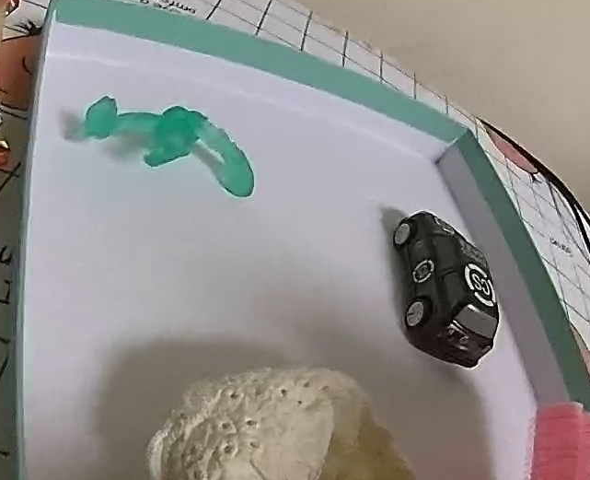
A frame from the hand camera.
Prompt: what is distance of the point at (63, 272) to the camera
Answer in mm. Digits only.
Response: 152

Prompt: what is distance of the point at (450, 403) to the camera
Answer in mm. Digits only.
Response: 204

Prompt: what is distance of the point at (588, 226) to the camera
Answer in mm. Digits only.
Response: 443

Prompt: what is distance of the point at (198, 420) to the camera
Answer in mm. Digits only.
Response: 112

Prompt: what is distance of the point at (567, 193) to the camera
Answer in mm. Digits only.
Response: 435

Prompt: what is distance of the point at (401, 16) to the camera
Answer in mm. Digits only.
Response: 445

